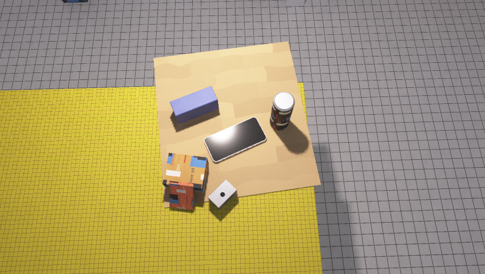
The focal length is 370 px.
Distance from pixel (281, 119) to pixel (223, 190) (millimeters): 231
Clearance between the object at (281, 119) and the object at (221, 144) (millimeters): 25
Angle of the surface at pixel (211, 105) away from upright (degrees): 0
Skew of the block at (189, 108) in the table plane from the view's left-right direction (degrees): 24
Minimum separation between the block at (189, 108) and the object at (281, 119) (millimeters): 145
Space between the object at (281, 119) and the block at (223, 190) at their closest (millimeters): 196
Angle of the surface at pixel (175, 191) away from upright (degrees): 39
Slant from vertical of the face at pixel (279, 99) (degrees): 90
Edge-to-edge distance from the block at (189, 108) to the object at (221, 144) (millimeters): 65
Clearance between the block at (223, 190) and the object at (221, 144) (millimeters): 59
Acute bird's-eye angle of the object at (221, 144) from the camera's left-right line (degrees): 25
